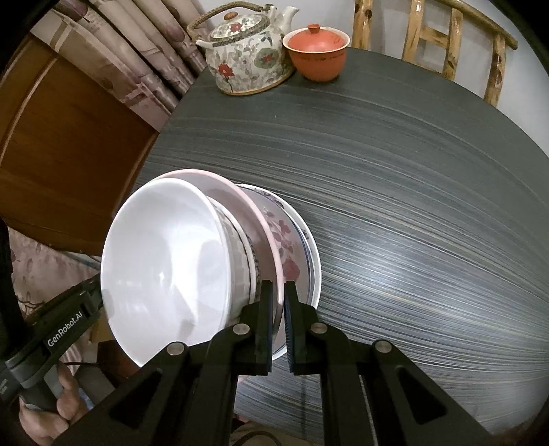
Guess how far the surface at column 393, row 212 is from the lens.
194 mm.
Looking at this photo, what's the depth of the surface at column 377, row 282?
185 mm.
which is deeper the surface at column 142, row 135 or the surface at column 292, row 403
The surface at column 142, row 135.
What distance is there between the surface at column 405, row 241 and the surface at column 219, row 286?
180 mm.
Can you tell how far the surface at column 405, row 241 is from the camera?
185 mm.
